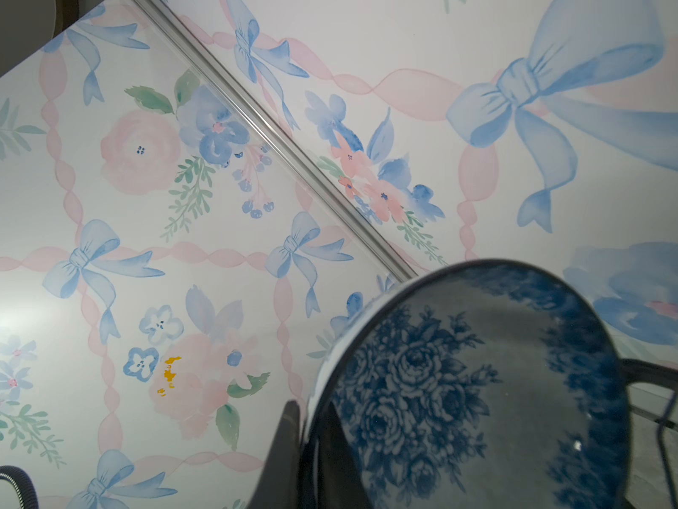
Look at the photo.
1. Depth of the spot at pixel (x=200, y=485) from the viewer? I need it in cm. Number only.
53.1
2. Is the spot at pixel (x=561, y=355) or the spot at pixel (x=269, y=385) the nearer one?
spot at pixel (x=561, y=355)
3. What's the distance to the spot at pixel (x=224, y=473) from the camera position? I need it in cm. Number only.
54.5
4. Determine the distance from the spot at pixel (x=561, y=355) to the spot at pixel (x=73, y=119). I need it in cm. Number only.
69.5
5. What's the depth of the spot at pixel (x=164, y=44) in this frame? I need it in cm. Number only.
51.3
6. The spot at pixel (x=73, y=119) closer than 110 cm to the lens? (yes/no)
Yes.
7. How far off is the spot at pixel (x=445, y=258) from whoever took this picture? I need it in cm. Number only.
49.4
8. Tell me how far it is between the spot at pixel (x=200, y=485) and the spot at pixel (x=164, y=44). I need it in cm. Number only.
79.6
